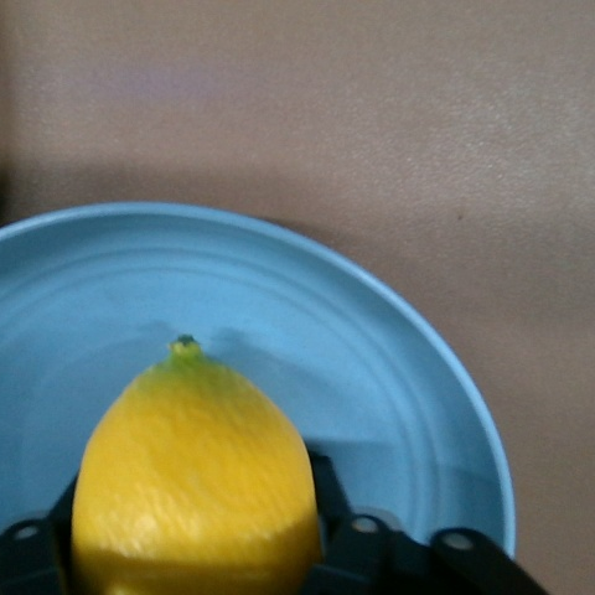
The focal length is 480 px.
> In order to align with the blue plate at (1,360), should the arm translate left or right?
Left, no doubt.
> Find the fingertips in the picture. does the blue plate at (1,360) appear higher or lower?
In the picture, the blue plate at (1,360) appears higher than the fingertips.
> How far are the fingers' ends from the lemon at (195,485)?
Looks like 6.6cm.
